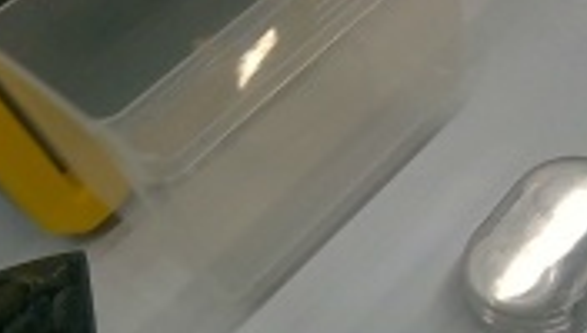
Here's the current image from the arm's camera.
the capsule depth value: 20.1 cm.
